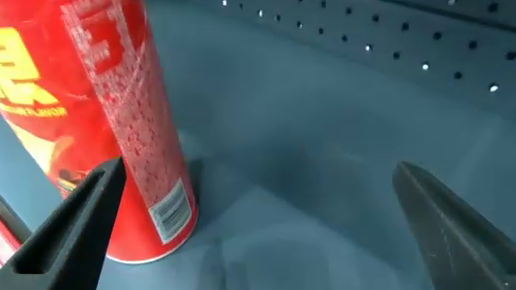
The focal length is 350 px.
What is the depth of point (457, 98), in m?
0.27
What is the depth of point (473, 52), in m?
0.24
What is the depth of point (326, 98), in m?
0.28
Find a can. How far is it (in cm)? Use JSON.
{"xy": [54, 43], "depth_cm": 10.0}
